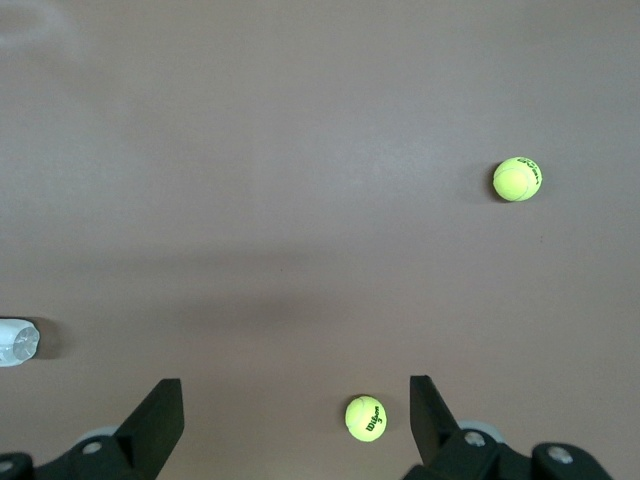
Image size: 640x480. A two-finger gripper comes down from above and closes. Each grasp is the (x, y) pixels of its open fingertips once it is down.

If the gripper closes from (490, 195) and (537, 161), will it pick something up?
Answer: Yes

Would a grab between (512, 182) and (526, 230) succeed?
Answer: No

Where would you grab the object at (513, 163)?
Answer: [[513, 152], [514, 207]]

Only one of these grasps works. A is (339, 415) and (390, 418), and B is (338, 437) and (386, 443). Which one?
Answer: A

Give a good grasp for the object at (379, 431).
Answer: [[339, 419], [390, 412]]

